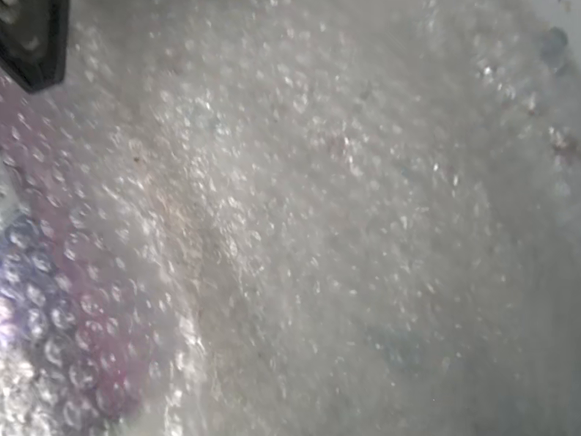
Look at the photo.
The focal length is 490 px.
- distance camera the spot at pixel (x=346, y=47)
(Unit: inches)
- Approximately 10.1 inches.
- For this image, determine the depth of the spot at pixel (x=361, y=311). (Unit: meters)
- Approximately 0.235 meters.
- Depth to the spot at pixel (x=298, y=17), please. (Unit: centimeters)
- Approximately 25.4 centimeters.
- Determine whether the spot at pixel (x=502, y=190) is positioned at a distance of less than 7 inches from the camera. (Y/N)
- N.
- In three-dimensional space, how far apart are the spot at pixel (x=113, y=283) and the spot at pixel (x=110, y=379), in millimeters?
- Approximately 38 millimeters.
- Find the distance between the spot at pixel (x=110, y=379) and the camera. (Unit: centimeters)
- Approximately 20.2 centimeters.
